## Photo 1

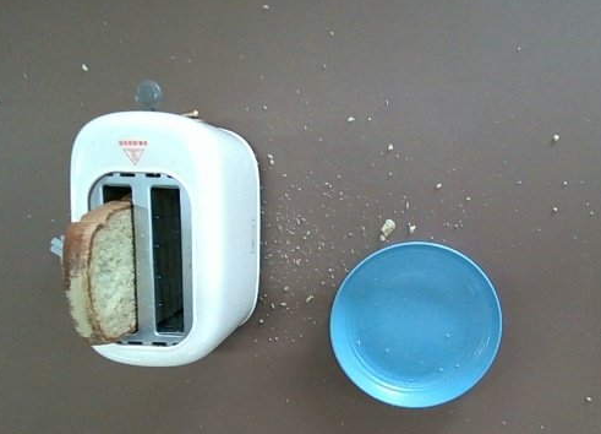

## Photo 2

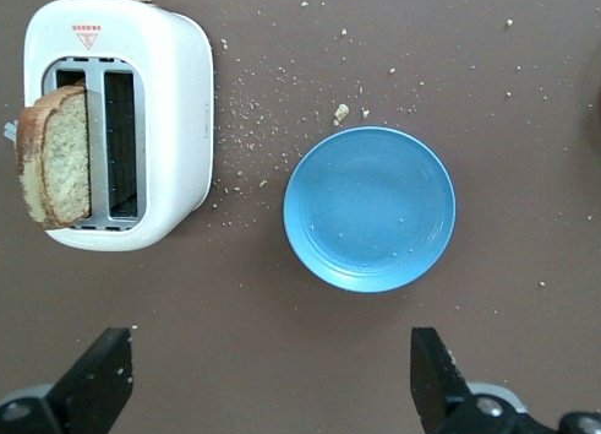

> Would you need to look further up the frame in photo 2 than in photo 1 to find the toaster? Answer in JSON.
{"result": "yes"}
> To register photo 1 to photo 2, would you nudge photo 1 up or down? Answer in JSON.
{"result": "up"}
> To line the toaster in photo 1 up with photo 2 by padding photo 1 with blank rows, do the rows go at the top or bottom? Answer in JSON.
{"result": "bottom"}
